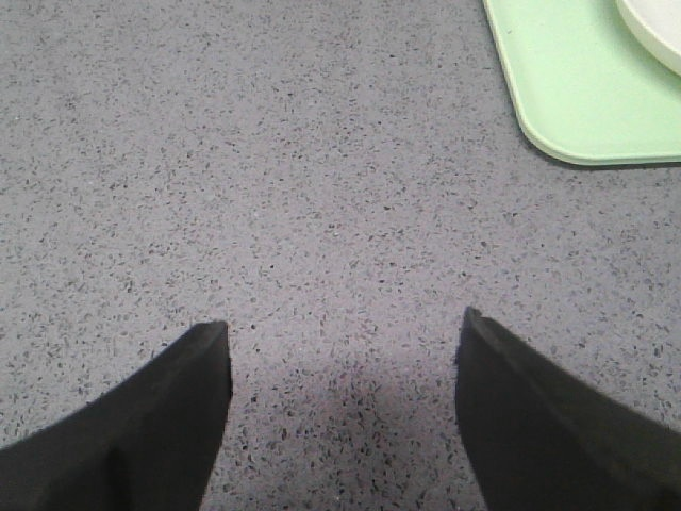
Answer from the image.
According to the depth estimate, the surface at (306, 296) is 25.1 cm from the camera.
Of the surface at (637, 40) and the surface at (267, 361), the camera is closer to the surface at (267, 361).
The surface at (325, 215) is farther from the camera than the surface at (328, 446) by 5.8 cm.
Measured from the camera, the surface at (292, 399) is 22.6 cm away.
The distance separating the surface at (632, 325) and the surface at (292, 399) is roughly 16.0 cm.
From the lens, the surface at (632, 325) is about 24.4 cm away.
